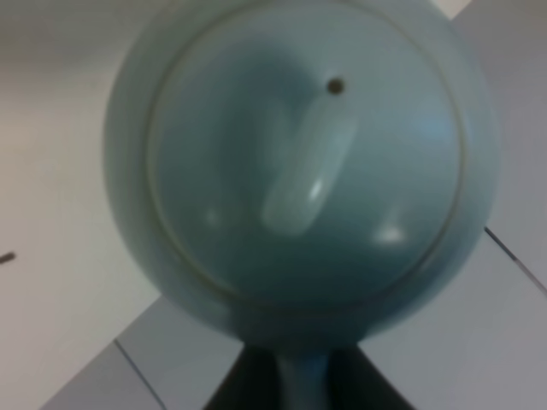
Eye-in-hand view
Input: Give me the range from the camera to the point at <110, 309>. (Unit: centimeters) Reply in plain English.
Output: It's about 41.3 centimetres away.
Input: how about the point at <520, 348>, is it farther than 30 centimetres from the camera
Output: Yes.
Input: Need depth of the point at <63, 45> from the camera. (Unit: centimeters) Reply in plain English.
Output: Roughly 18.4 centimetres.
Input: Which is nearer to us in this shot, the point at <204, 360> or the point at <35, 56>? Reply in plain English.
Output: It looks like the point at <35, 56> is nearer.
